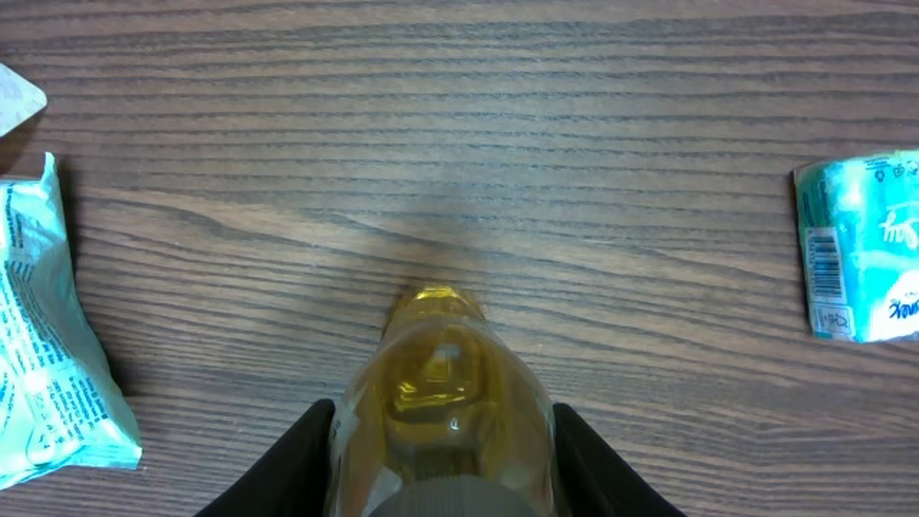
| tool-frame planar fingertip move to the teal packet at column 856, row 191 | right 15.8 cm / up 1.9 cm |
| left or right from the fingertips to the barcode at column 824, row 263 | right |
